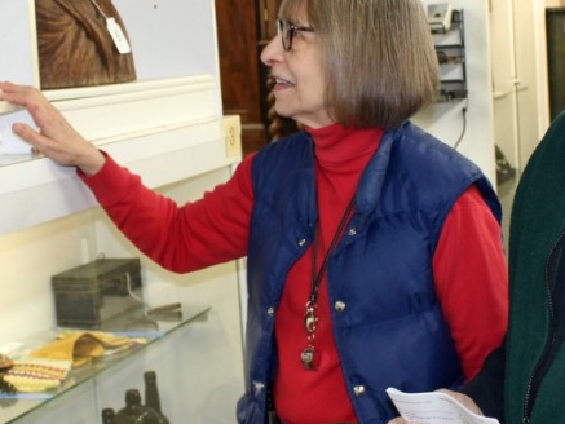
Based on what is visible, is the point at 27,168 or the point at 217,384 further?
the point at 217,384

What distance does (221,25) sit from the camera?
691cm

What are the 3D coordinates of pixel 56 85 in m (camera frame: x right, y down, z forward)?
(-0.41, -0.23, 2.01)

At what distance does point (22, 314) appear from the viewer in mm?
2176

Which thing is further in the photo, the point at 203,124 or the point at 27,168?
the point at 203,124

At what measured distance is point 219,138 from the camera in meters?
2.47

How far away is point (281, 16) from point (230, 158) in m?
0.57

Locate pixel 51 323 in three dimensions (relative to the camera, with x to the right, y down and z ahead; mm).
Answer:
(-470, 226, 2273)

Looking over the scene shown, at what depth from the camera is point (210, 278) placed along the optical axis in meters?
2.64

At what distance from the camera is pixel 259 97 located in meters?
6.86

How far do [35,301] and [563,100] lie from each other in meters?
5.39

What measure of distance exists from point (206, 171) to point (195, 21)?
33 centimetres

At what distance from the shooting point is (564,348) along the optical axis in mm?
1285

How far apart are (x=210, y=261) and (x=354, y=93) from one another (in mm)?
513

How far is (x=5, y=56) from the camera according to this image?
179 centimetres

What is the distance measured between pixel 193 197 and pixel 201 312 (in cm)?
28

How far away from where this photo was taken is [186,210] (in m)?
2.19

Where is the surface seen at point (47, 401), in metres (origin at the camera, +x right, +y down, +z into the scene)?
(-0.43, 0.34, 2.05)

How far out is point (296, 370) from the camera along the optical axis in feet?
6.32

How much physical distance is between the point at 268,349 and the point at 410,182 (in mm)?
379

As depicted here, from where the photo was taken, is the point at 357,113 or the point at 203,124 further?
the point at 203,124
